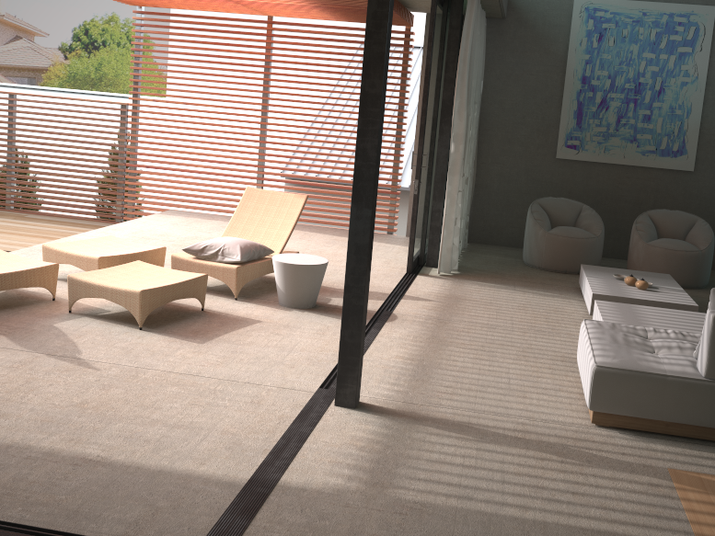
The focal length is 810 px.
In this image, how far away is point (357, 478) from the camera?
3.85 metres

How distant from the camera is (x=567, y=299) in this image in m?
7.90

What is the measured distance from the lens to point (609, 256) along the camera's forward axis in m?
10.5

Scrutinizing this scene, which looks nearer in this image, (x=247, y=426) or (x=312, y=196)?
(x=247, y=426)

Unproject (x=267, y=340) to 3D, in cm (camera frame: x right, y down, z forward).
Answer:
(-64, 52, 590)

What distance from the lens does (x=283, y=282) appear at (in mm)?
6769

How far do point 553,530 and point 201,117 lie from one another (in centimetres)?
896

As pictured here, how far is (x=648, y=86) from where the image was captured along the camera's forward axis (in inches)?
392

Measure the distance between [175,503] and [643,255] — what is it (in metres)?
6.84

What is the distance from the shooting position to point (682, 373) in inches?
179

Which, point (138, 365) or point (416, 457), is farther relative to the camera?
point (138, 365)

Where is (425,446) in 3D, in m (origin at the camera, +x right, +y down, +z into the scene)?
(0.35, 0.92, 4.25)

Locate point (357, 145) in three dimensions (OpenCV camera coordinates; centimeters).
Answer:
(0, -67, 441)

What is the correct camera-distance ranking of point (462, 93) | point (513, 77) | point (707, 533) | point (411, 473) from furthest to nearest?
point (513, 77) > point (462, 93) > point (411, 473) > point (707, 533)

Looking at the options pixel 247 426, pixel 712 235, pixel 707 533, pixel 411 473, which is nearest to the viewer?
pixel 707 533

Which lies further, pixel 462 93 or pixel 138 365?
pixel 462 93

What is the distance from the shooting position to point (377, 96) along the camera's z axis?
434cm

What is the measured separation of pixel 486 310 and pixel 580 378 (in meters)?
1.75

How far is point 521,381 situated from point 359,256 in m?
1.60

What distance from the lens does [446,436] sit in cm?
440

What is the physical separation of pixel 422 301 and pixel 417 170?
1.59 meters

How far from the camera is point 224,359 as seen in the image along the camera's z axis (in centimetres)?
542

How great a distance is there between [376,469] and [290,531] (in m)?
0.71
